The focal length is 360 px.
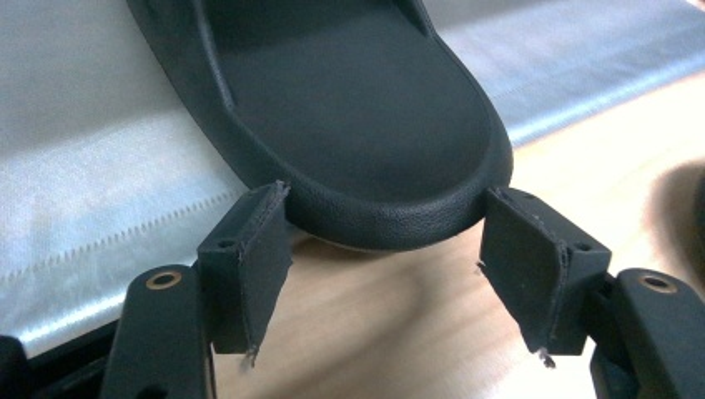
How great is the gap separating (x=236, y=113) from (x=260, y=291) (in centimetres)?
5.1

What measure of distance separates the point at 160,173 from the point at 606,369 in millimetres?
147

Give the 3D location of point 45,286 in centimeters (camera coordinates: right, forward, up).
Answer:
(-9.8, 11.4, -2.8)

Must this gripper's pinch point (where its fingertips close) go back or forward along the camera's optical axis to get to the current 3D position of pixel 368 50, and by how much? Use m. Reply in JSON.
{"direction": "forward", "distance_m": 0.034}

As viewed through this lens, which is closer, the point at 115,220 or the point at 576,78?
the point at 115,220

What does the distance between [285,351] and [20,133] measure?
14.3 cm

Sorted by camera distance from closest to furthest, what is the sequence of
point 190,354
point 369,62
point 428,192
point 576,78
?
point 190,354, point 428,192, point 369,62, point 576,78

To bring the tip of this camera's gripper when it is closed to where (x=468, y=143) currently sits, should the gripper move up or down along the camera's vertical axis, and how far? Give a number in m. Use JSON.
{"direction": "up", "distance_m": 0.024}

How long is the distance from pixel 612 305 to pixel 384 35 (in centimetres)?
13.5

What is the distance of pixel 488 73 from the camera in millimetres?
178

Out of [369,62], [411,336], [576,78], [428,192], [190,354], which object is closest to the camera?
[190,354]

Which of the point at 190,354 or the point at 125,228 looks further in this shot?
the point at 125,228

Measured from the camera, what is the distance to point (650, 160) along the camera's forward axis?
15.6 cm

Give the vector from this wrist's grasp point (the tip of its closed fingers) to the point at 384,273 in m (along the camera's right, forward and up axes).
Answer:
(0.002, 0.012, -0.018)

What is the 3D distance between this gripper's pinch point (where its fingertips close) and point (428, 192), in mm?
27

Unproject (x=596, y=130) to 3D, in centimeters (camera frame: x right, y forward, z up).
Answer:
(11.2, 16.4, 3.2)

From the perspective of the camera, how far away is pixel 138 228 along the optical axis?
0.127 meters

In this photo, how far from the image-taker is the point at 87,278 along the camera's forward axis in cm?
11.6

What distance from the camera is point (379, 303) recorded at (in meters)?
0.120

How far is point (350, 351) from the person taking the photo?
0.367ft

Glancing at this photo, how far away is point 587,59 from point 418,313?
6.50 inches

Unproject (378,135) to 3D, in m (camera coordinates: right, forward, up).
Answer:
(0.008, 0.111, 0.020)

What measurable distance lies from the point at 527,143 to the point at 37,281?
19.0 cm

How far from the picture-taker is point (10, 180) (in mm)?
136

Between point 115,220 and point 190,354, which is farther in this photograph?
point 115,220

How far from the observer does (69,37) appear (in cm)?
18.2

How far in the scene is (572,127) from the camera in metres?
0.165
